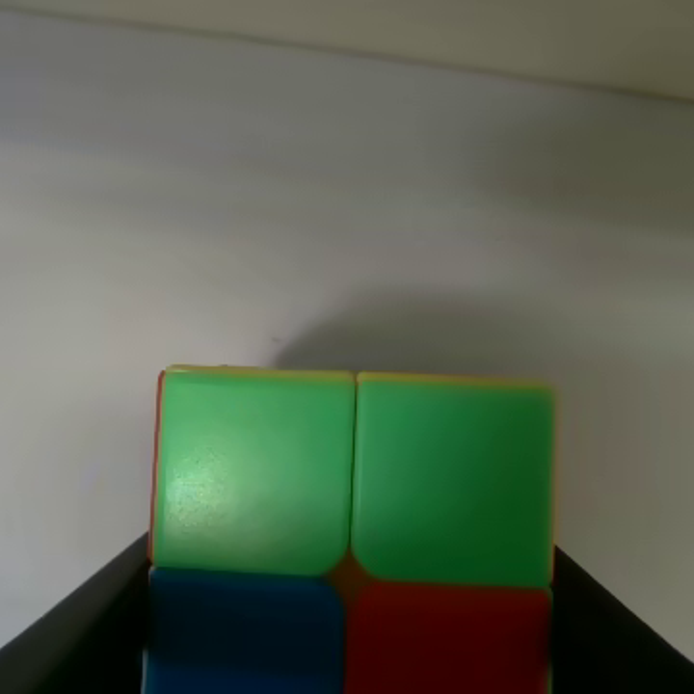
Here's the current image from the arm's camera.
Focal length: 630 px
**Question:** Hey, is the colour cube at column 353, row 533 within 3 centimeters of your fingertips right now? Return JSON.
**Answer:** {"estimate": true}

